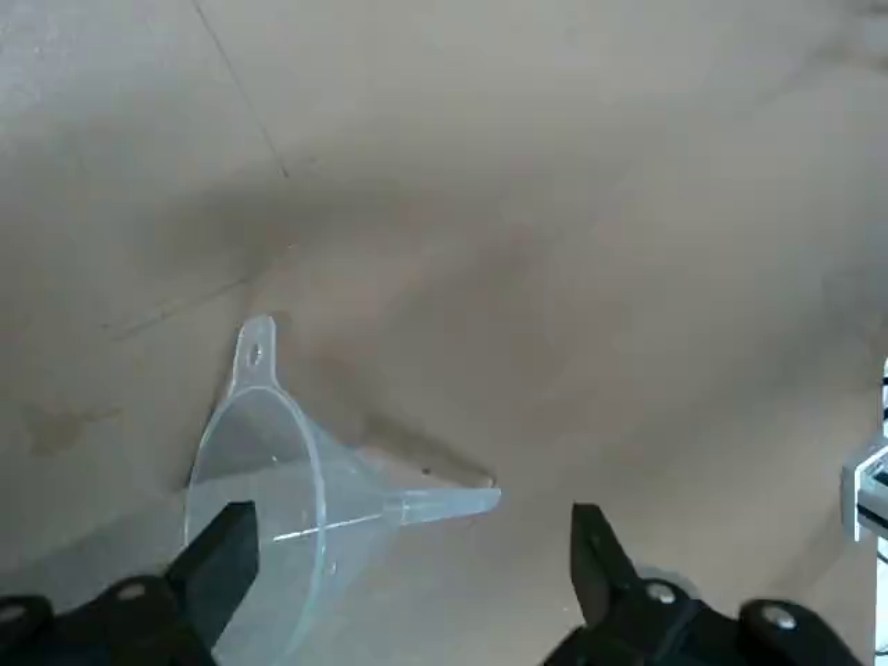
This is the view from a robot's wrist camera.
1. sideways offset the funnel vs gripper
In cm, please. Tell me briefly.
Estimate: 4.3 cm left.
2. The funnel: how far in front of the fingers, along the direction the hand points (cm)? Tell me briefly.
Estimated 6.3 cm.
